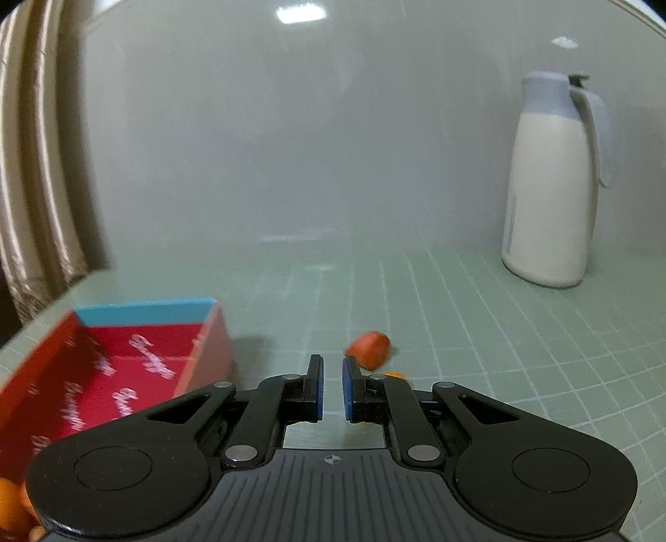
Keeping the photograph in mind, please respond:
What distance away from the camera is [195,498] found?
0.044 meters

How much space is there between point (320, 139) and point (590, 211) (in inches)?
14.62

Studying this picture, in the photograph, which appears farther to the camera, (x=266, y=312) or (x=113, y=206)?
(x=113, y=206)

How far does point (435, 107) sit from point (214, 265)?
0.400 meters

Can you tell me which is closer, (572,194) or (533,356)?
(533,356)

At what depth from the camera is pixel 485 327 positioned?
0.904 ft

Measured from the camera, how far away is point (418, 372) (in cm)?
23.3

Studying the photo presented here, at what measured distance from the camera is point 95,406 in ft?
0.633

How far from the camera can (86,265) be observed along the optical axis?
0.500 m

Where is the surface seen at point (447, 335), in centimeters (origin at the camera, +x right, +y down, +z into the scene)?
(10.6, 4.4, 27.0)

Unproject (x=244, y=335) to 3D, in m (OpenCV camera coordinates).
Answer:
(-0.085, 0.046, 0.292)

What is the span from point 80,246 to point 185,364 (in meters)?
0.477

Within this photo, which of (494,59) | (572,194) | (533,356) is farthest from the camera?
(494,59)

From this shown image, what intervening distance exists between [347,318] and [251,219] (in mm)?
256

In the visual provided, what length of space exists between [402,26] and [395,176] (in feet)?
0.763

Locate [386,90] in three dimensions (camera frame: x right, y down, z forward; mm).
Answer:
(75, -271, 362)

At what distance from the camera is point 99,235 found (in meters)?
0.519

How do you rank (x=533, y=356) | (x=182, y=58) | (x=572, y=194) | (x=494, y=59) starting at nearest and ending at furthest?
(x=533, y=356)
(x=572, y=194)
(x=494, y=59)
(x=182, y=58)

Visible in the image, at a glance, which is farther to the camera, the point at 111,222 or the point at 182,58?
the point at 111,222

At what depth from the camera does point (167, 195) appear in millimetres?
466

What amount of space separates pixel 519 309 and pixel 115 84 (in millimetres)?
728

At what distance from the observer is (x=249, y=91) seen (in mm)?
380

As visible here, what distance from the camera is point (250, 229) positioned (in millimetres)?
479
